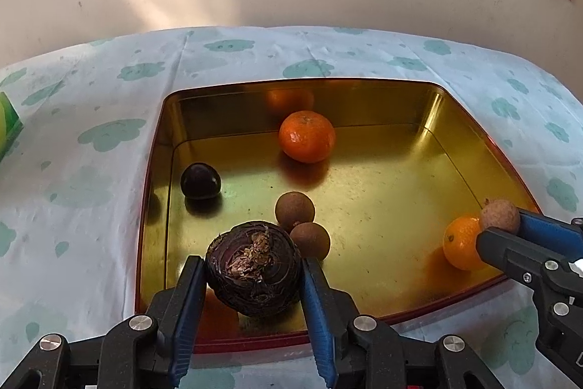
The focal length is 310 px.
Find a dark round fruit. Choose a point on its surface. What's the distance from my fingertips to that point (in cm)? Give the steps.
Where the fingertips would meet: at (250, 264), depth ≈ 13.1 cm
Dark round fruit: at (200, 183), depth ≈ 19.7 cm
Forward = object depth - fingertip depth = 19.7 - 13.1 = 6.6 cm
Right of the fingertips ≈ -3.2 cm
Down from the fingertips ≈ -3.6 cm
Distance = sqrt(forward^2 + right^2 + down^2) = sqrt(6.6^2 + (-3.2)^2 + (-3.6)^2) = 8.2 cm
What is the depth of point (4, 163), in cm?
24.8
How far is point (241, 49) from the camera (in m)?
0.379
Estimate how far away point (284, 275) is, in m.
0.108
